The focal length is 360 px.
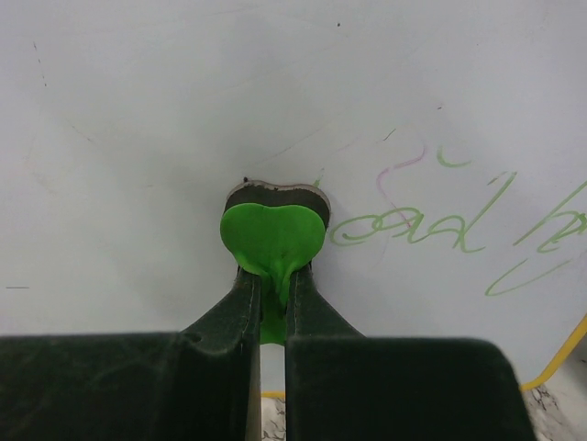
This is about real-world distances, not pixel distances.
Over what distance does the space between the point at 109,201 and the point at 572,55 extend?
0.551ft

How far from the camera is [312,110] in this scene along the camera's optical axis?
12.0 cm

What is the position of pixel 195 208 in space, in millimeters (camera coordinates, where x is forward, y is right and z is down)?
(146, -40, -6)

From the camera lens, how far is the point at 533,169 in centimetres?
13.2

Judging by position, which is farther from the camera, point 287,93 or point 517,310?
point 517,310

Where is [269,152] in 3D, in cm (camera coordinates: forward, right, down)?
(13.0, -1.0, -2.5)

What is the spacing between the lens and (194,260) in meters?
0.16

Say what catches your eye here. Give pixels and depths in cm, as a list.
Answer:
- green heart-shaped eraser [273, 235]: 11.5 cm

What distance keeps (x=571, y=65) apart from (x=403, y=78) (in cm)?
5.1

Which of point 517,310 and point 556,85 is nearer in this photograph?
point 556,85

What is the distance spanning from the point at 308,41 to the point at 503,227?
10.9 centimetres

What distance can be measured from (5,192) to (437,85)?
168 mm

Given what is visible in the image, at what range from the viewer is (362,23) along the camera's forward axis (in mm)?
103

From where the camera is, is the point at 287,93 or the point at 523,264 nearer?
the point at 287,93

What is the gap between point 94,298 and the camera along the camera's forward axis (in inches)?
7.14

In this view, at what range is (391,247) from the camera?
158 millimetres

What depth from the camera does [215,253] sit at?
6.32 inches

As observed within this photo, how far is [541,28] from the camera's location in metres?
0.10
